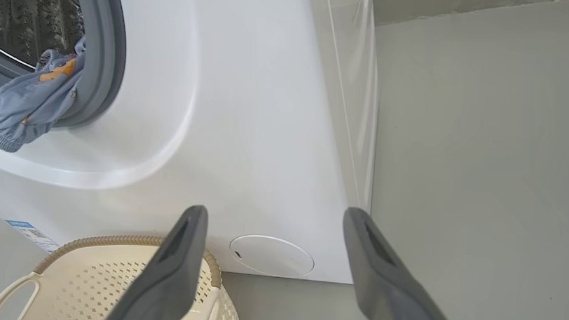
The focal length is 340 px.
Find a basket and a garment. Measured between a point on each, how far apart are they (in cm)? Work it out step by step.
Basket: pixel (83, 277), depth ≈ 47.8 cm
Garment: pixel (29, 103), depth ≈ 28.4 cm
Offset across the image ≈ 22.4 cm
Depth offset = 47.8 − 28.4 = 19.4 cm
Straight-line distance = √(offset across the image² + depth offset²) = √(22.4² + 19.4²) = 29.6 cm
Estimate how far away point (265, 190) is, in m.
0.319
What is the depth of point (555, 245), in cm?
39.5
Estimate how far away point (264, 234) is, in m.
0.379
